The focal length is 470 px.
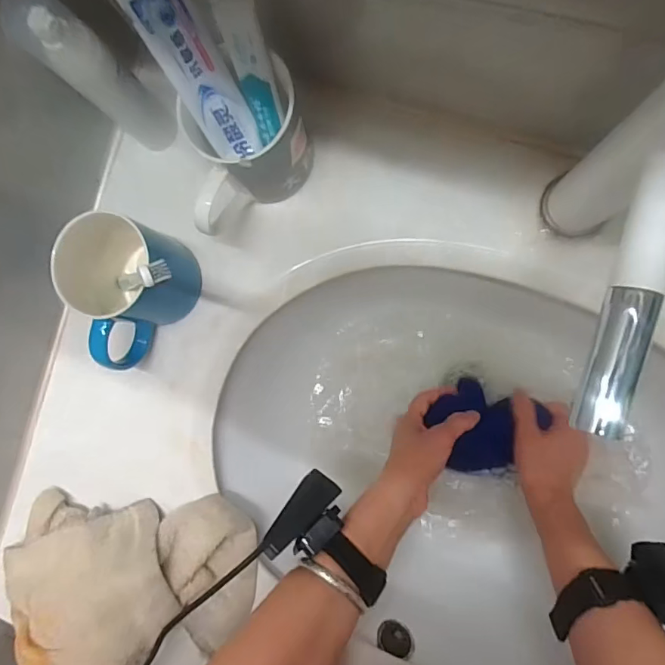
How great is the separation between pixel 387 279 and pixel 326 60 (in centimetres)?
22.1

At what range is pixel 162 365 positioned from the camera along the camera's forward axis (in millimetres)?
433

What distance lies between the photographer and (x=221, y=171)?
0.342m

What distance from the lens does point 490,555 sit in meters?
0.491

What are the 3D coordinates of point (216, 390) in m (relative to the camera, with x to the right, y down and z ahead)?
(-0.109, 0.054, 0.428)

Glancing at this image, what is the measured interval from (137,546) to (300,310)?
0.900 ft

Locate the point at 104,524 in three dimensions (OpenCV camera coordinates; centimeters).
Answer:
(-20.4, 17.2, 40.0)

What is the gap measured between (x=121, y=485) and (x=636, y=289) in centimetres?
45.0

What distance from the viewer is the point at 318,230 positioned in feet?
1.353

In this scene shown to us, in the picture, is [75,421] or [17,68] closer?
[17,68]

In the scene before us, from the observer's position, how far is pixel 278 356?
0.496 metres

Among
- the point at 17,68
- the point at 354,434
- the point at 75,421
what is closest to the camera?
the point at 17,68

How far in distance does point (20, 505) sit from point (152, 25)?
0.456 m

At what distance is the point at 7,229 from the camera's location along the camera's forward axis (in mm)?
371

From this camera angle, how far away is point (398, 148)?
1.428 ft

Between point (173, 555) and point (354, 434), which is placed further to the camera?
point (354, 434)

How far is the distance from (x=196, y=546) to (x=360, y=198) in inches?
13.31

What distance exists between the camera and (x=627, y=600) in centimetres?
34.2

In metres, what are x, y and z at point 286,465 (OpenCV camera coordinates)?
(-0.051, 0.146, 0.502)

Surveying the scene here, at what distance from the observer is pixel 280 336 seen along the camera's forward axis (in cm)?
49.4

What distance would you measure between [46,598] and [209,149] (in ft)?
1.274

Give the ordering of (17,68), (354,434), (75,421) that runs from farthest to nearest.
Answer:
(354,434) → (75,421) → (17,68)
